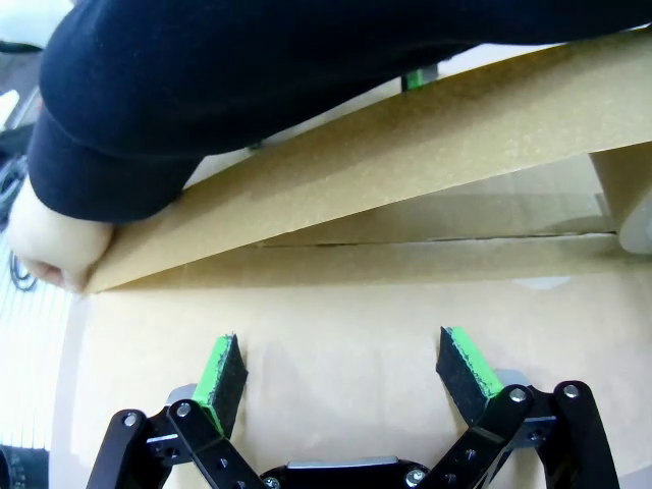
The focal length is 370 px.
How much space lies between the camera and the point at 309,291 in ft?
0.588

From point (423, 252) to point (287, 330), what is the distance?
0.075 metres

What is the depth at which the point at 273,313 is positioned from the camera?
0.578 feet

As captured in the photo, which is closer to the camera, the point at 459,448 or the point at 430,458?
the point at 459,448

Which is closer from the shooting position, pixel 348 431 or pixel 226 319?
pixel 348 431

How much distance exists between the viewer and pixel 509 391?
0.100 meters

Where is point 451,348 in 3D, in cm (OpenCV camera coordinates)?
(4.7, 3.7, 13.2)

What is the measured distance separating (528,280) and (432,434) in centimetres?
8.3

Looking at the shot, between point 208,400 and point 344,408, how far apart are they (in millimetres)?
60

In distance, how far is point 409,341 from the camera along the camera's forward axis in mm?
156

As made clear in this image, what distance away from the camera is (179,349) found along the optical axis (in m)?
0.173

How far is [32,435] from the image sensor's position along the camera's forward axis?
392 mm

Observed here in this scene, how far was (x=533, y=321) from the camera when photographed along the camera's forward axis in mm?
147

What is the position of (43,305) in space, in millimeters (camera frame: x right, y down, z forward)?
(-458, 87, 478)

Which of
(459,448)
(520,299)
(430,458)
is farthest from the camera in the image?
(520,299)

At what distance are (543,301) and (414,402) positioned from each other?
0.075m

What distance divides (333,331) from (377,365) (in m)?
0.025

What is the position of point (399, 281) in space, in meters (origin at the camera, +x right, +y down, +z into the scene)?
(0.034, 0.014, 0.173)

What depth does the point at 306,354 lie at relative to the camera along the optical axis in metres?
0.162

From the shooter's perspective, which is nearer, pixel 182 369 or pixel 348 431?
pixel 348 431

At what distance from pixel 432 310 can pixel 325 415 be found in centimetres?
6.6

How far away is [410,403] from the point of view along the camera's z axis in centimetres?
14.1

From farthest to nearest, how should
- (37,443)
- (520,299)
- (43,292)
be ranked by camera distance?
1. (43,292)
2. (37,443)
3. (520,299)
